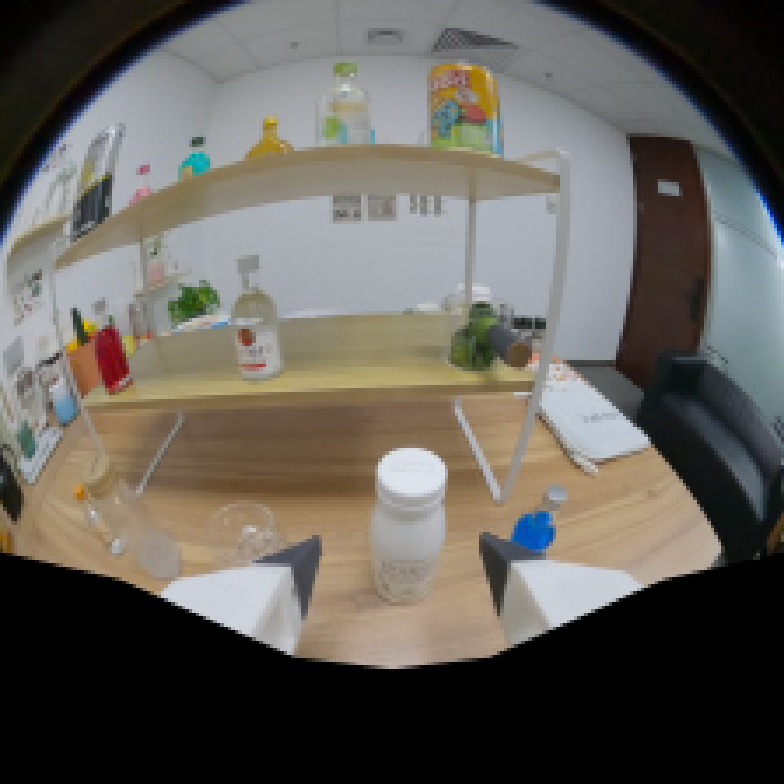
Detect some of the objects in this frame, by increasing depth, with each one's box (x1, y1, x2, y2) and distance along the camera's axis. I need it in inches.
white plastic bottle: [371, 448, 448, 602], 6.2 in
clear glass bottle: [231, 256, 284, 382], 8.1 in
clear glass bottle: [511, 486, 567, 553], 8.6 in
clear glass bowl: [210, 500, 287, 567], 9.1 in
wooden two-tier shelf: [56, 144, 570, 416], 10.6 in
clear glass bottle: [130, 301, 154, 346], 21.0 in
green potted plant: [168, 280, 220, 329], 47.1 in

